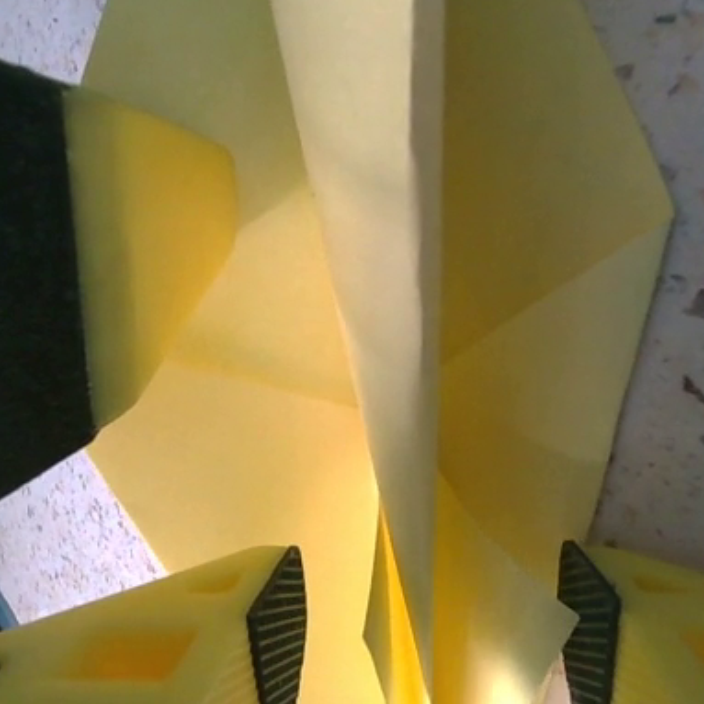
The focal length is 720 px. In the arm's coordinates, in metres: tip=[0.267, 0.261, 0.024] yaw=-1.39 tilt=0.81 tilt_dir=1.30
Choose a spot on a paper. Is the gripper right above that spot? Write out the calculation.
Paper: at (388, 394)
Spot straight below the gripper: (490, 550)
Gap right in the image ≈ -0.012 m
Gap up in the image ≈ 0.023 m
Image right, in the arm's axes = (cos(yaw), sin(yaw)) = (cos(-1.39), sin(-1.39)) = (0.180, -0.984)
Image up, in the arm's axes = (-sin(yaw), cos(yaw)) = (0.984, 0.180)
Move = gap right × image right + gap up × image up = -0.012 × (0.180, -0.984) + 0.023 × (0.984, 0.180) = (0.020, 0.016) m
Goal = tip + move = (0.267, 0.261) + (0.020, 0.016) = (0.287, 0.277) m
Distance to move = √(0.020² + 0.016²) = 0.026 m
Lined up (within 0.02 m)? 0.026 ≥ 0.02, so no
